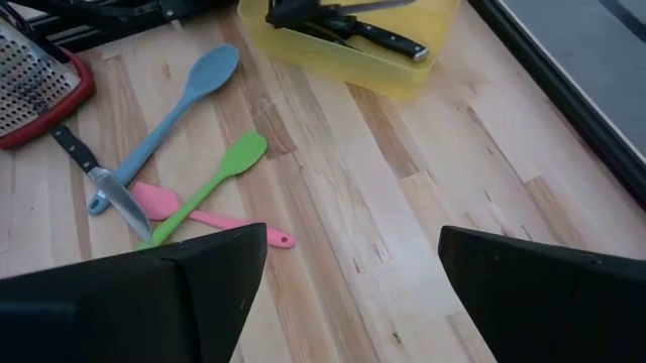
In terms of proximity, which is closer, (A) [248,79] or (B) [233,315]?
(B) [233,315]

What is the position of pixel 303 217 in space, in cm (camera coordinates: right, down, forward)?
(-2.2, 3.8, 36.8)

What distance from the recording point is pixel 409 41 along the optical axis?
0.437m

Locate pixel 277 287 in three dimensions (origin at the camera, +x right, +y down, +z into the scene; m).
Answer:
(-0.048, 0.109, 0.340)

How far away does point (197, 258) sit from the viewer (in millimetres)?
68

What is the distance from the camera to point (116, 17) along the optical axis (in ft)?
1.532

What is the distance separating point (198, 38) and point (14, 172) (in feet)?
0.975

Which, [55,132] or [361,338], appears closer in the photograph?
[361,338]

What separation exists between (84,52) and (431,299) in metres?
0.585

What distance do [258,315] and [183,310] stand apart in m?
0.291

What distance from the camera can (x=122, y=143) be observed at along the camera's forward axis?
1.377ft

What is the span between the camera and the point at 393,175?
1.255ft

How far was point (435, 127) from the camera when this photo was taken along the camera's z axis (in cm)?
40.4

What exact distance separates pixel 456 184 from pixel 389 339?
184mm

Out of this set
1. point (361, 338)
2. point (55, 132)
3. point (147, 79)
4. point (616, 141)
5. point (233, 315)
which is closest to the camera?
point (233, 315)

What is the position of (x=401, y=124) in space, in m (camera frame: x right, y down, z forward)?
(0.098, -0.073, 0.409)

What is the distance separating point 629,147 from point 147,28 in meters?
0.656

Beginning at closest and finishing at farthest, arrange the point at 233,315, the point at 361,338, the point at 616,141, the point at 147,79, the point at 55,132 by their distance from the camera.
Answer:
1. the point at 233,315
2. the point at 361,338
3. the point at 616,141
4. the point at 55,132
5. the point at 147,79

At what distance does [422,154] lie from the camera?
0.391 m

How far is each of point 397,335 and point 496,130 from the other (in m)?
0.266

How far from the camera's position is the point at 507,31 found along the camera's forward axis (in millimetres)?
442

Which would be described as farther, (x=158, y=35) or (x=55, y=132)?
(x=158, y=35)

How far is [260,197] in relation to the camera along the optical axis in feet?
1.248
